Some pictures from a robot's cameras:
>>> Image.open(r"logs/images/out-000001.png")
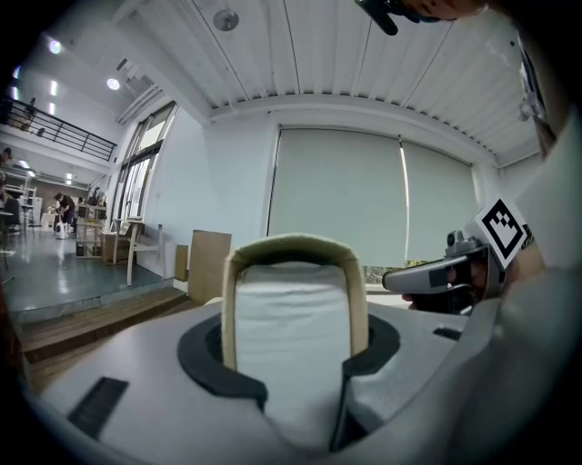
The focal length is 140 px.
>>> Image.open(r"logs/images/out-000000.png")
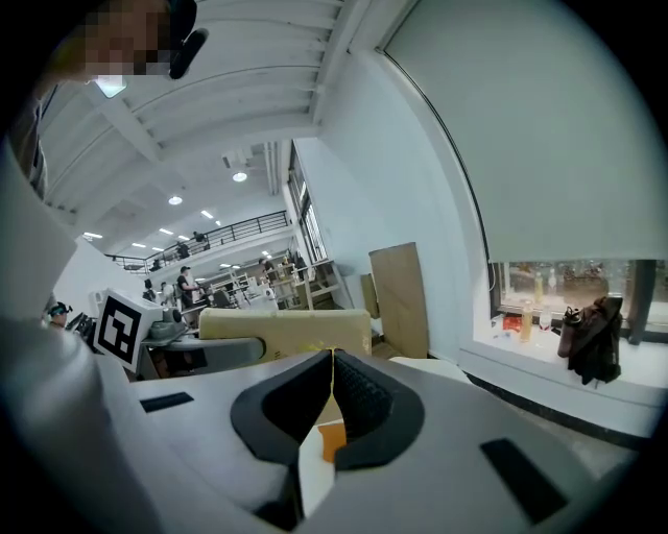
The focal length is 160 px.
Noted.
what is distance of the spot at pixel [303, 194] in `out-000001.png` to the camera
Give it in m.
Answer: 1.65 metres
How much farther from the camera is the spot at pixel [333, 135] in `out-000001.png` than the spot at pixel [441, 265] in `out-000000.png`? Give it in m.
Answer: 0.80 metres
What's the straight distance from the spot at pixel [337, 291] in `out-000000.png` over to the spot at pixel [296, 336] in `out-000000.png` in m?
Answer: 2.32 metres
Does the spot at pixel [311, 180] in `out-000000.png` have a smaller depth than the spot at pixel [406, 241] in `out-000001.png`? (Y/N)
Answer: N
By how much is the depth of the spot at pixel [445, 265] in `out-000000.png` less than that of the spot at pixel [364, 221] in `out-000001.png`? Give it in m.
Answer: 0.73 metres
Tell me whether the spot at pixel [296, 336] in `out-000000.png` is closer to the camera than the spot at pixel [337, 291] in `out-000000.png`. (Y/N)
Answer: Y
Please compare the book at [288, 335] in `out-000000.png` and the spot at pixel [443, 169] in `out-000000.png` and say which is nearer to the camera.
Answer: the book at [288, 335] in `out-000000.png`
